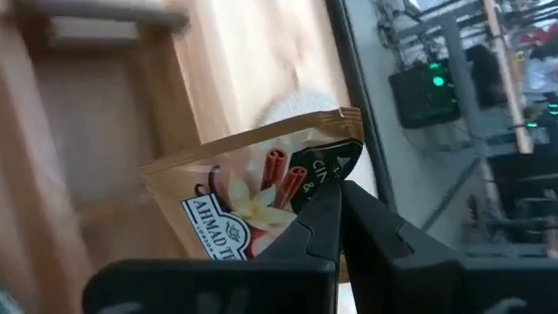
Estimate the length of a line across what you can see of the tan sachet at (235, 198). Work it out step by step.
Physical size ≈ 6.6 cm
Opposite edges: (166, 220), (356, 161)
Apparent size = √((356 - 166)² + (220 - 161)²) = 199 px
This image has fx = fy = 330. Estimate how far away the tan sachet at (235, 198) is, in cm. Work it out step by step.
Depth = focal length × physical size / apparent size = 330 × 6.6 / 199 = 10.9 cm
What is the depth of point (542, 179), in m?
3.099
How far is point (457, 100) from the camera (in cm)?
244.2
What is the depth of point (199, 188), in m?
0.106
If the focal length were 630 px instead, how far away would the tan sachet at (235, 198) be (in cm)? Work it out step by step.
Depth = focal length × physical size / apparent size = 630 × 6.6 / 199 = 20.9 cm
